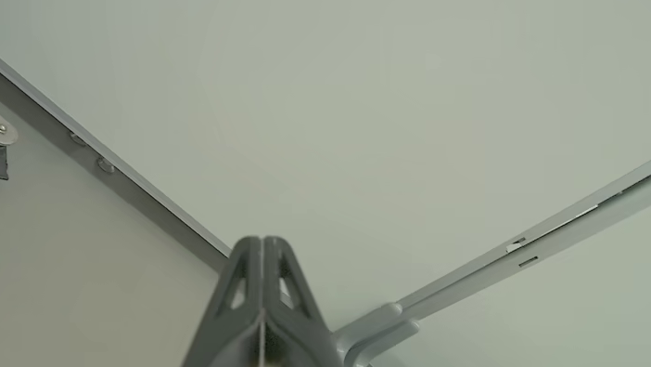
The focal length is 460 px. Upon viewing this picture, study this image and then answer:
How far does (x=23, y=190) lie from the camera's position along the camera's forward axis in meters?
0.625

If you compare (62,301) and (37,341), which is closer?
(37,341)

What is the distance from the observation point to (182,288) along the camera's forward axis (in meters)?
0.790

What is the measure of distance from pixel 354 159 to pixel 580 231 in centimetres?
43.7

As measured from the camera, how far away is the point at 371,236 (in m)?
0.855

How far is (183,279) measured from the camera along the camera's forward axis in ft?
2.633

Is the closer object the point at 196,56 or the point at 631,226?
the point at 196,56

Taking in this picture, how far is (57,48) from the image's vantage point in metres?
0.640

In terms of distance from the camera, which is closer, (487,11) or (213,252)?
(487,11)

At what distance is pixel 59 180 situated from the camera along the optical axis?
0.696 meters

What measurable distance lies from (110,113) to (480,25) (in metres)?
0.557

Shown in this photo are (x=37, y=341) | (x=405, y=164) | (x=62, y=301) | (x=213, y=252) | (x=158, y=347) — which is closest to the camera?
(x=37, y=341)

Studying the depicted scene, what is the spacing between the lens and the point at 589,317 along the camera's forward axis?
0.988 m

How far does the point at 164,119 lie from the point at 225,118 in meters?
0.099

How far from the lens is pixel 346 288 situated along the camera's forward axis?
0.916 metres

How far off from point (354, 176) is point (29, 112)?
22.27 inches

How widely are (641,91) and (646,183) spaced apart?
0.594ft

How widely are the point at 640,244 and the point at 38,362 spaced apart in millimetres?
1001

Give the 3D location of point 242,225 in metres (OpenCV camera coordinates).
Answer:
(-0.151, 0.077, 0.822)

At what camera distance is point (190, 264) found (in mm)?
847

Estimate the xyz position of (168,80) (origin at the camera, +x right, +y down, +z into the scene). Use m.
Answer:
(-0.237, -0.157, 0.679)

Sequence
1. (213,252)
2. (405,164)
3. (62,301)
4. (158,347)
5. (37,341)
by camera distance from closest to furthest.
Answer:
1. (37,341)
2. (62,301)
3. (158,347)
4. (405,164)
5. (213,252)

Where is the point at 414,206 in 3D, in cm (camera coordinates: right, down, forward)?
(15.1, 4.3, 82.5)
